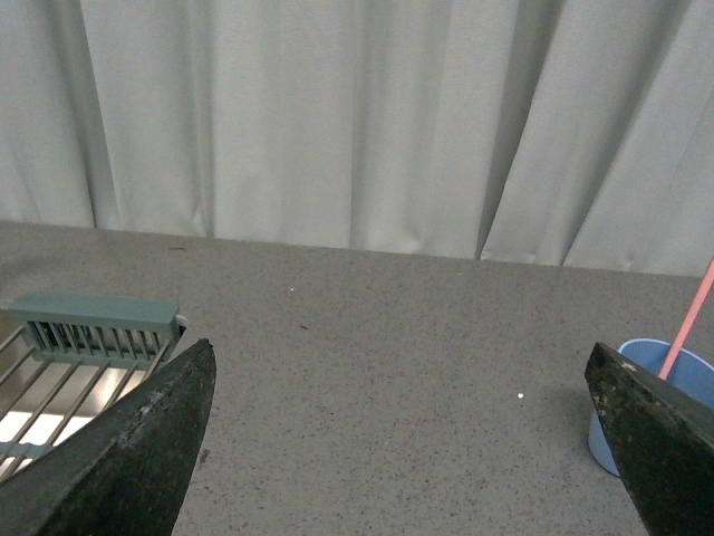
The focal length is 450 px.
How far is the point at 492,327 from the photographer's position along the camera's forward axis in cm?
53.6

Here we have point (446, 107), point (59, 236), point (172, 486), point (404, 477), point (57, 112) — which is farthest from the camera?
point (59, 236)

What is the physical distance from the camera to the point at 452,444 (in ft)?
1.31

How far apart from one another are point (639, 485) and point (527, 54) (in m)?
0.54

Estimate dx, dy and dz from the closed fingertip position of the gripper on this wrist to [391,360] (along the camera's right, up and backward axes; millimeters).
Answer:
(29, -69, -378)

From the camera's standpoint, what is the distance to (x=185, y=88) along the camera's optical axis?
562 mm

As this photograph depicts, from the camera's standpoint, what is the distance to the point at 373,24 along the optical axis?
1.642ft

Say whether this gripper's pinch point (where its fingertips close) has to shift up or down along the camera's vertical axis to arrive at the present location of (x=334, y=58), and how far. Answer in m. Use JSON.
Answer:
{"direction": "up", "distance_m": 0.272}

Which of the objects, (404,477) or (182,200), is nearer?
(404,477)

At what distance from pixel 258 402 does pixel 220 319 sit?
0.443 feet

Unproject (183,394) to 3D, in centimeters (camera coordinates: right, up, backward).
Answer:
(-3.2, -2.2, -8.3)

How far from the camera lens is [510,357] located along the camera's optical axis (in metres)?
0.49

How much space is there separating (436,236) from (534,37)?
0.27m

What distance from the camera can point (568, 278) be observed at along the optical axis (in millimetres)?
635

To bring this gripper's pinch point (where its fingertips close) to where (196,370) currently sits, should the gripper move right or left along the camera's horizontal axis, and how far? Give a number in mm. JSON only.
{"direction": "left", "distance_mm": 41}

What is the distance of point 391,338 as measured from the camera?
0.51 m

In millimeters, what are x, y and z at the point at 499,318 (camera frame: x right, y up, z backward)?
(177, -54, -551)

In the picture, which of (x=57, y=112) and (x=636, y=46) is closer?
(x=636, y=46)

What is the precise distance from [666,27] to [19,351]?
0.81 m

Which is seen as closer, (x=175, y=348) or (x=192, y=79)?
(x=175, y=348)

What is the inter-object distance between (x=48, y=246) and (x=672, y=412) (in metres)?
0.73

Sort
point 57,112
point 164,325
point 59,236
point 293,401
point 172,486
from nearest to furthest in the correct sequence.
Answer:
point 172,486 < point 293,401 < point 164,325 < point 57,112 < point 59,236

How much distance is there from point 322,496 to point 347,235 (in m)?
0.38

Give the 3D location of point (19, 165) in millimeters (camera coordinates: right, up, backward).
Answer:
(-475, 155, -622)

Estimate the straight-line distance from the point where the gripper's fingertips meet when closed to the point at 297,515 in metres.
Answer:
0.29

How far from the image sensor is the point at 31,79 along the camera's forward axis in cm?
55.2

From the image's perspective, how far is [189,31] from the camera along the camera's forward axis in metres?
0.53
